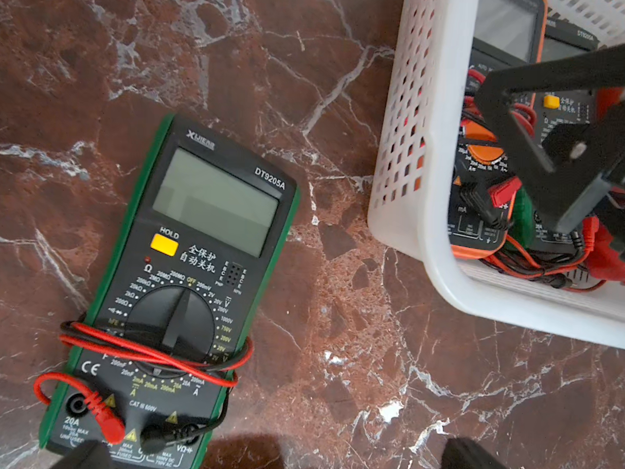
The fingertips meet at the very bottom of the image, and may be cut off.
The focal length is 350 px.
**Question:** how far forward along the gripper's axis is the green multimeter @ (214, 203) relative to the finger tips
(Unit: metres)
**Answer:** About 0.120 metres

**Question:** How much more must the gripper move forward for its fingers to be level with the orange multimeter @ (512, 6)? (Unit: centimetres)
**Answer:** About 20.9 centimetres

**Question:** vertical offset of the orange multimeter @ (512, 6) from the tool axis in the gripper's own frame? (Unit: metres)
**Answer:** Up: 0.125 metres

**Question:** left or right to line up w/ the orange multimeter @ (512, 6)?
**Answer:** Right

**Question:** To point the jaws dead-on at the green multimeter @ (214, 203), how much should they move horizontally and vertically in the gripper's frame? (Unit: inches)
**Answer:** Left: 1.3 inches / up: 1.1 inches

